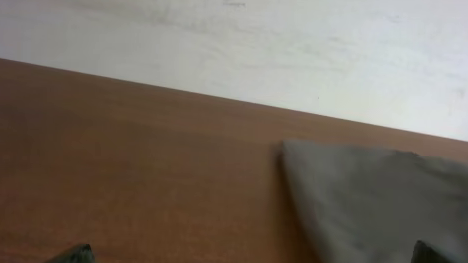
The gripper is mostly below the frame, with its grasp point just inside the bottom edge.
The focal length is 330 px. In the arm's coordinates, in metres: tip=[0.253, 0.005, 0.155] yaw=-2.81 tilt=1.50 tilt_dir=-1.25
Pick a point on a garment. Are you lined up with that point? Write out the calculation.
Garment: at (405, 225)
Where the gripper would land if it went straight down: below the picture
Gap right in the picture: about 0.211 m
Gap up in the picture: about 0.219 m
Picture right, in the arm's axes = (cos(yaw), sin(yaw)) = (cos(-2.81), sin(-2.81)) = (-0.946, -0.326)
Picture up, in the arm's axes = (-sin(yaw), cos(yaw)) = (0.326, -0.946)
Move = gap right * picture right + gap up * picture up = 0.211 * (-0.946, -0.326) + 0.219 * (0.326, -0.946) = (-0.128, -0.276) m
Target = tip + move = (0.253, 0.005) + (-0.128, -0.276) = (0.125, -0.271) m
Distance to move = sqrt((-0.128)^2 + (-0.276)^2) = 0.304 m
Lined up (within 0.02 m)? 0.304 >= 0.02, so no
